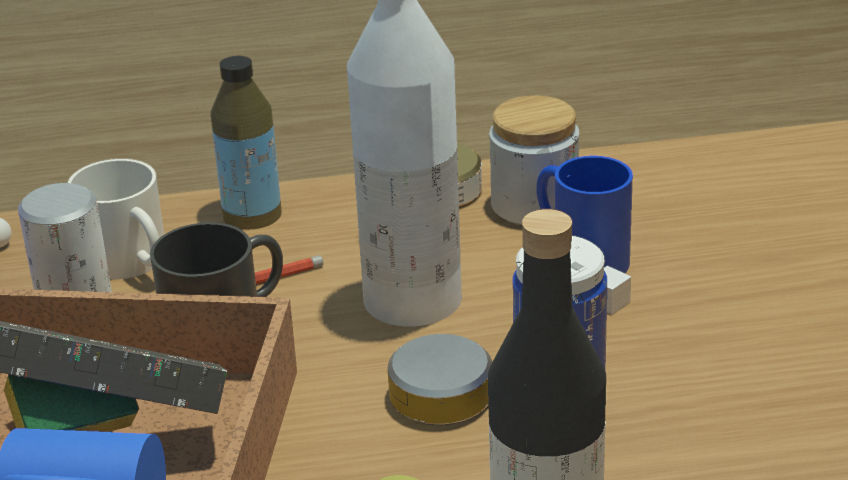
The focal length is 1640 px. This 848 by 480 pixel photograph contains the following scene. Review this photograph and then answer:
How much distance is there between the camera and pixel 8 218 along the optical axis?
1.616m

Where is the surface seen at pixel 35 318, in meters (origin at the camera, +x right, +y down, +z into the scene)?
(-0.324, 0.066, 1.372)

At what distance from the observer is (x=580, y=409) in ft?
3.374

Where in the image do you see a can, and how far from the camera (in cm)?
(64, 239), 138.3 cm

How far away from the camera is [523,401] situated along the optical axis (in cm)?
102.6

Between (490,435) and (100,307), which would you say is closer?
(490,435)

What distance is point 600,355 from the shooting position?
4.167 feet

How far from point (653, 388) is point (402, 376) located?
208 mm

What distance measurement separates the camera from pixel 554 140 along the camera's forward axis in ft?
4.974

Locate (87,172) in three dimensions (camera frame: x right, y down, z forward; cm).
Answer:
(-31.3, -6.3, 153.0)

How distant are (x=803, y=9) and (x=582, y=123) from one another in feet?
2.442

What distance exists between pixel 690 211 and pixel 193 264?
0.482m

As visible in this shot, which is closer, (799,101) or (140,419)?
(140,419)

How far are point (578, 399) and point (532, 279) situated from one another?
84 mm

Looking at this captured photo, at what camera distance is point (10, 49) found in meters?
3.704

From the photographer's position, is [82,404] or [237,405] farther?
[237,405]

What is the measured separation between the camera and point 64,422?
124.0cm

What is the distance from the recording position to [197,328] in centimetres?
135.8
